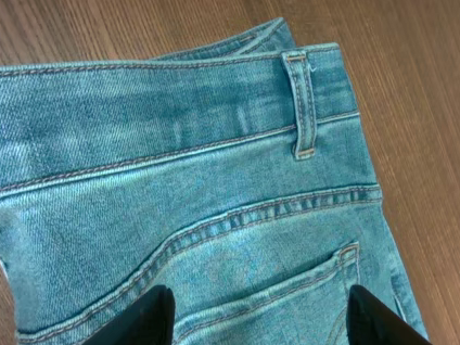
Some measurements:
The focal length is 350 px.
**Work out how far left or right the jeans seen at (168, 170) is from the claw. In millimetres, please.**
The lateral move that lines the hand up with the jeans seen at (168, 170) is 48 millimetres to the left.

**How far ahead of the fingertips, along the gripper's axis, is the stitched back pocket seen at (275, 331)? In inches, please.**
In the pointing direction, the distance still to close between the jaws and the stitched back pocket seen at (275, 331) is 2.9 inches.

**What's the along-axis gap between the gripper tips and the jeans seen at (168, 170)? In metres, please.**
Moving straight along its axis, the tool tip reaches the level of the jeans seen at (168, 170) after 0.094 metres.

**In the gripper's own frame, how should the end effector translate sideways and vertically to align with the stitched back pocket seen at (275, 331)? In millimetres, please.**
The alignment correction needed for the stitched back pocket seen at (275, 331) in the gripper's frame is 8 millimetres to the right and 97 millimetres down.

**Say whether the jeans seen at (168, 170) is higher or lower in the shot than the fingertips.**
The jeans seen at (168, 170) is higher in the shot.

